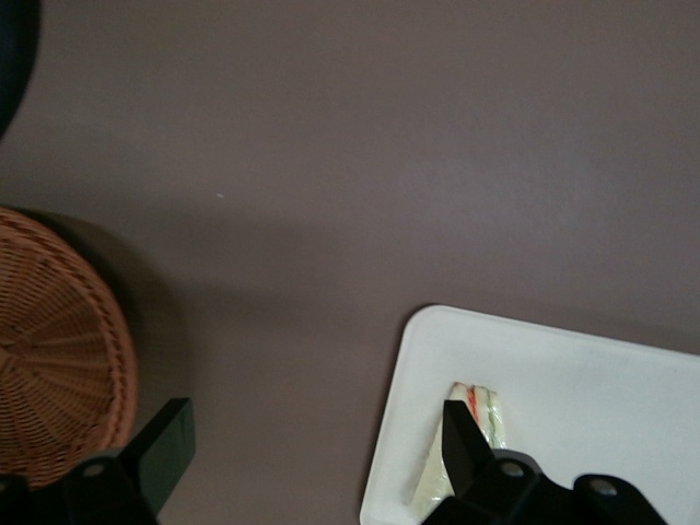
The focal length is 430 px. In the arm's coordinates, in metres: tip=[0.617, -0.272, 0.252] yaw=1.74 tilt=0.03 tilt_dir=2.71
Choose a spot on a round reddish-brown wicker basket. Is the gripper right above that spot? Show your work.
Round reddish-brown wicker basket: at (67, 350)
Spot straight below the gripper: (334, 287)
Offset right in the picture ~ -0.248 m
Offset up in the picture ~ -0.051 m
Picture right, in the arm's axes = (cos(yaw), sin(yaw)) = (cos(1.74), sin(1.74)) = (-0.168, 0.986)
Picture up, in the arm's axes = (-sin(yaw), cos(yaw)) = (-0.986, -0.168)
Move = offset right * picture right + offset up * picture up = -0.248 * (-0.168, 0.986) + (-0.051) * (-0.986, -0.168) = (0.092, -0.236) m
Goal = tip + move = (0.617, -0.272) + (0.092, -0.236) = (0.709, -0.508) m
Length of the move = sqrt(0.092**2 + (-0.236)**2) = 0.253 m
Lined up (within 0.02 m)? 0.253 >= 0.02, so no
